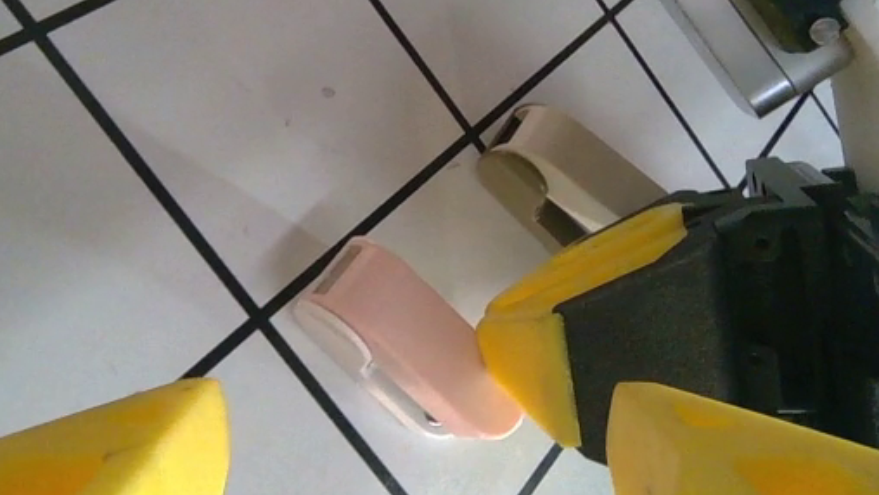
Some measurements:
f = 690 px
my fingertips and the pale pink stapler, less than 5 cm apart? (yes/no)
No.

